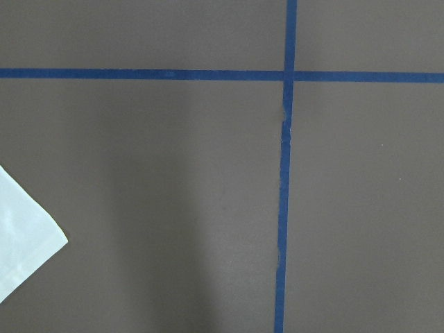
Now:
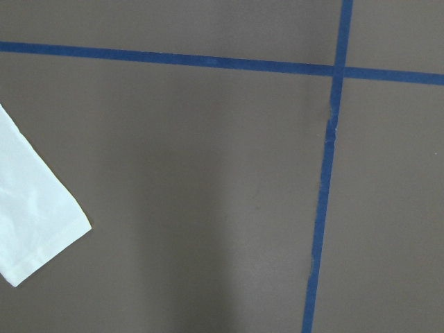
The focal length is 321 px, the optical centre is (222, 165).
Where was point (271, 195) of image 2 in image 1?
[236, 196]
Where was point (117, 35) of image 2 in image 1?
[77, 55]
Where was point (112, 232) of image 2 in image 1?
[88, 242]
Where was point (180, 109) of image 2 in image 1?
[144, 122]
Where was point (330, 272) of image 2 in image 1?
[296, 261]
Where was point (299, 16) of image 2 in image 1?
[248, 26]
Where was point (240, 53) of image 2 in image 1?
[196, 64]
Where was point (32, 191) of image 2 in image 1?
[7, 210]
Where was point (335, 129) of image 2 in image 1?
[290, 129]
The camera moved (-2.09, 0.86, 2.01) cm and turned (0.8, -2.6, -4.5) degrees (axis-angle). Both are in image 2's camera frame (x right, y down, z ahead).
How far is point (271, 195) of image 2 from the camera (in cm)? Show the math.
Same point in image 1: (236, 196)
Lens distortion: small
Without the rotation = (236, 196) rotated by (-0.8, 2.6, 4.5) degrees = (248, 202)
Disparity in x = 248 - 271 = -23 px
Pixels from centre = 248 - 222 = 26 px
Depth = (focal length * move right - pixels from centre * move ahead) / disparity = (321 * (-2.09) - 26 * 2.01) / (-23) = (-670.89 - 52.26) / (-23) = -723.15 / (-23) = 31.4 cm
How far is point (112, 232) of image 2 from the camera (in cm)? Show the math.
Same point in image 1: (88, 242)
Lens distortion: small
Without the rotation = (88, 242) rotated by (-0.8, 2.6, 4.5) degrees = (99, 235)
Disparity in x = 99 - 112 = -13 px
Pixels from centre = 99 - 222 = -123 px
Depth = (focal length * move right - pixels from centre * move ahead) / disparity = (321 * (-2.09) - (-123) * 2.01) / (-13) = (-670.89 - (-247.23)) / (-13) = -423.66 / (-13) = 32.6 cm
